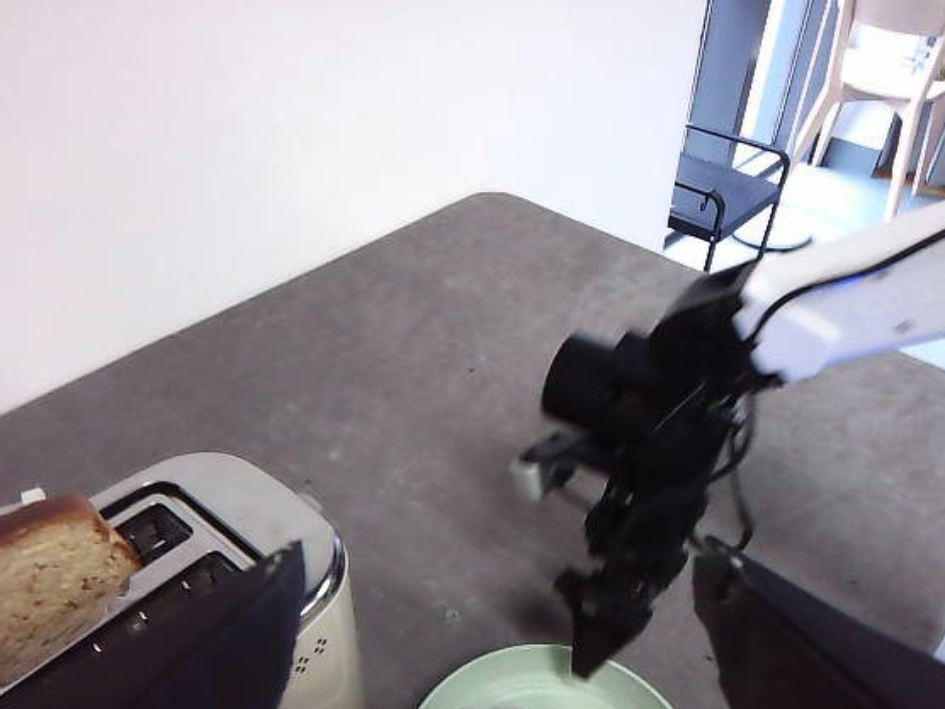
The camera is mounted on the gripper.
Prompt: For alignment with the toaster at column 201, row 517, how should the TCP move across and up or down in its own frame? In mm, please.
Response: left 171mm, down 141mm

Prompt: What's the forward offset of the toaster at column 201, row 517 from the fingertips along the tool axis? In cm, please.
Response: about 27.7cm

